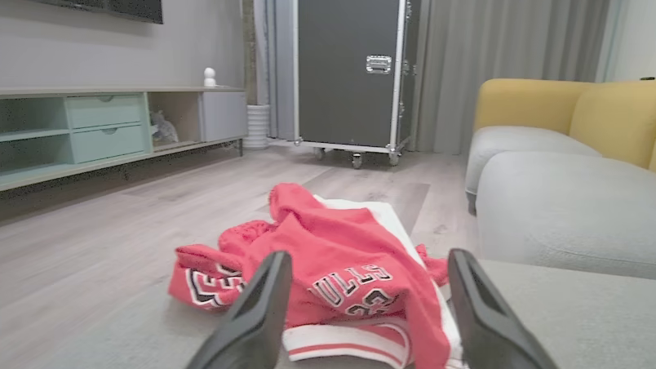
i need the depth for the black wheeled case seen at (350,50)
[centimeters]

About 267.1 cm.

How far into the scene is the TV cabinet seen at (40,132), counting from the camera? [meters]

About 1.735 m.

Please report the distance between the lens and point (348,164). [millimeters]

About 2947 mm.

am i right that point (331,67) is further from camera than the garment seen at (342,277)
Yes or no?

Yes.

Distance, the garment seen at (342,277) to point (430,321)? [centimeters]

About 6.6 cm.

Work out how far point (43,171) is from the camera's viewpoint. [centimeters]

About 176.4 cm.

